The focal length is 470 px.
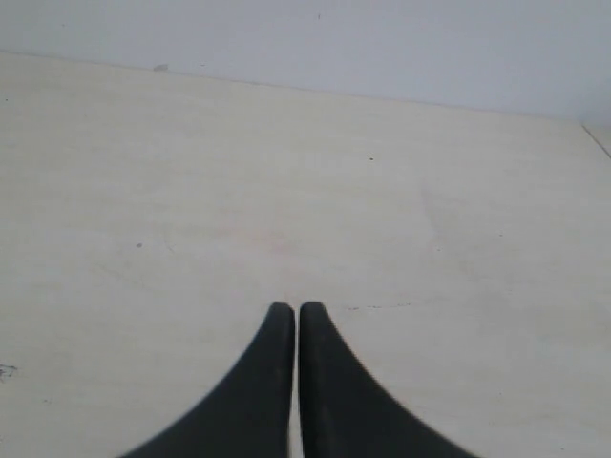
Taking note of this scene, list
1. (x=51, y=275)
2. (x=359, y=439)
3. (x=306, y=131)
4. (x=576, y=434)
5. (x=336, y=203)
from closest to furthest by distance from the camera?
(x=359, y=439), (x=576, y=434), (x=51, y=275), (x=336, y=203), (x=306, y=131)

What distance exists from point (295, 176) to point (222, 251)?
13.4 centimetres

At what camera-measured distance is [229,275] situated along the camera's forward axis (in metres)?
0.35

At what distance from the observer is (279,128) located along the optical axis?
560 millimetres

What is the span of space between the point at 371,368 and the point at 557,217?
279 mm

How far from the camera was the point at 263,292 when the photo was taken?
34.2 centimetres

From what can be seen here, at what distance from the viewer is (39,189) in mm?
415

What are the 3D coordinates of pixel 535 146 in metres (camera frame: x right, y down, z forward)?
(0.286, -0.079, 0.587)

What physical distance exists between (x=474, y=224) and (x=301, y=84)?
12.62 inches

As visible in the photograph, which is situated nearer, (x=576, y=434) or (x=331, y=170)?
(x=576, y=434)

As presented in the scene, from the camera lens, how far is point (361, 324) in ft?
1.07

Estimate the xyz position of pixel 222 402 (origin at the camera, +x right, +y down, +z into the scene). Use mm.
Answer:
(-13, 30, 73)

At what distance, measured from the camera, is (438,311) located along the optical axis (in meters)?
0.34

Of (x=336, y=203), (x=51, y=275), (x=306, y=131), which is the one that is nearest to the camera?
(x=51, y=275)

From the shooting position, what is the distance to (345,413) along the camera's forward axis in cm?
7.0

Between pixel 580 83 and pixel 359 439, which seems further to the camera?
pixel 580 83

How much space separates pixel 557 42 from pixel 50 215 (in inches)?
23.45

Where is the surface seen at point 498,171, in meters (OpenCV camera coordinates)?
(0.217, -0.044, 0.528)

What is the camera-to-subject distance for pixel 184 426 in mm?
66

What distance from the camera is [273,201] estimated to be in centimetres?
43.6

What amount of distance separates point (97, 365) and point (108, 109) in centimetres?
35.8

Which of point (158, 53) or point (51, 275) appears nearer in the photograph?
point (51, 275)

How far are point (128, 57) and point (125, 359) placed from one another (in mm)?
480
